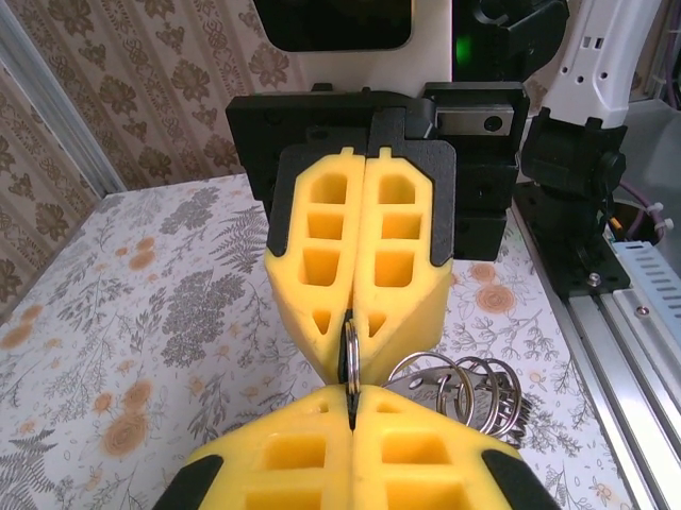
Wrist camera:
<question>Say the depth of the point at 541,122.</question>
<answer>In camera coordinates, the point at 541,122 has a depth of 39.7 cm.</answer>
<question>I need the actual distance from the point at 345,278 to the point at 286,20, not the on-screen one.</question>
<answer>The real-world distance between the point at 345,278 and the point at 286,20 is approximately 7.8 cm.</answer>
<question>Estimate the distance from the camera to the point at 153,221.</question>
<answer>In this image, the depth of the point at 153,221 is roughly 69.2 cm.</answer>
<question>checking depth order, the point at 411,133 or the point at 249,453 nearer the camera?</question>
<answer>Of the point at 411,133 and the point at 249,453, nearest the camera position is the point at 249,453.</answer>
<question>More than 30 cm between the camera and the point at 286,20? Reply YES or NO.</question>
<answer>NO</answer>
<question>please estimate depth for the point at 384,281</question>
<answer>Measured from the camera, the point at 384,281 is 11.4 cm away.</answer>
<question>Quick sanity check: the point at 345,278 more than 4 cm out from the camera? Reply YES or NO.</question>
<answer>YES</answer>
